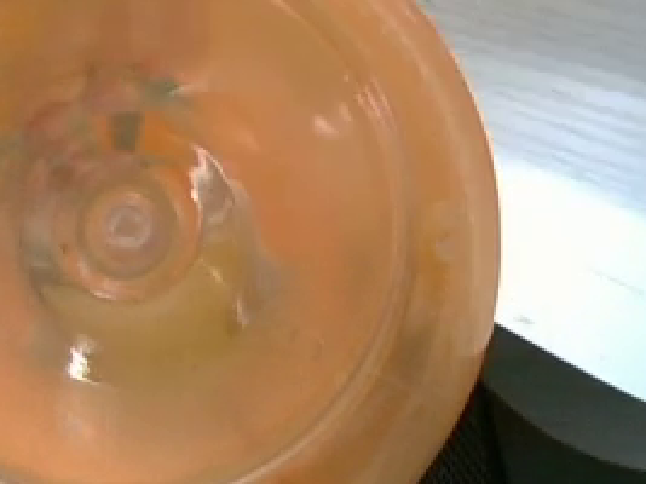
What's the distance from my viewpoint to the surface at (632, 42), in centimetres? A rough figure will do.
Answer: 17 centimetres.
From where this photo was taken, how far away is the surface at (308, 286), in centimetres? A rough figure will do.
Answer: Looks like 9 centimetres.
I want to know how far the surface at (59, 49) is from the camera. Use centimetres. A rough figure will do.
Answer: Maybe 8 centimetres.
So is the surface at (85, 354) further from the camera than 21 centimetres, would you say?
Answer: No
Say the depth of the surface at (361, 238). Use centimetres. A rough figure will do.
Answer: 9 centimetres, roughly.
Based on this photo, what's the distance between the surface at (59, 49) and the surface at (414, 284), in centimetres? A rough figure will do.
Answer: That's roughly 4 centimetres.
